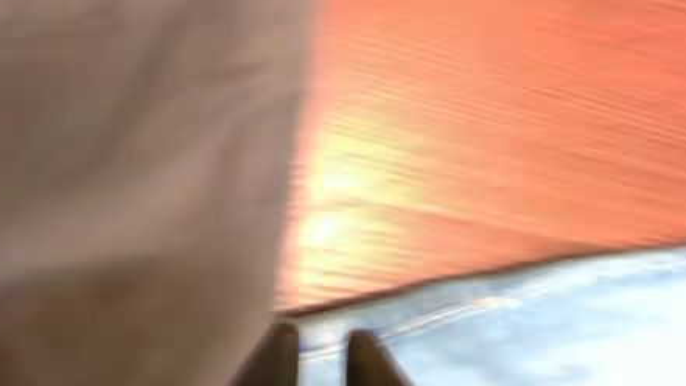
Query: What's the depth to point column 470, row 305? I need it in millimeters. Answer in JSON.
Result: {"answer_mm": 225}
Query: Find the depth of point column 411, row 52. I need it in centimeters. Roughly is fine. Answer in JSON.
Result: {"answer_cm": 21}
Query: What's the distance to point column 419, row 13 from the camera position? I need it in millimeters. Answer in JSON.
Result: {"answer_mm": 214}
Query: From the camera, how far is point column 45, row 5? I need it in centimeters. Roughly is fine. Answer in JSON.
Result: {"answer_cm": 17}
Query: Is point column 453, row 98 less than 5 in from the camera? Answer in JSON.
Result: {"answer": false}
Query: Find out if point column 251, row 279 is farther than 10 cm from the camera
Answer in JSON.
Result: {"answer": true}
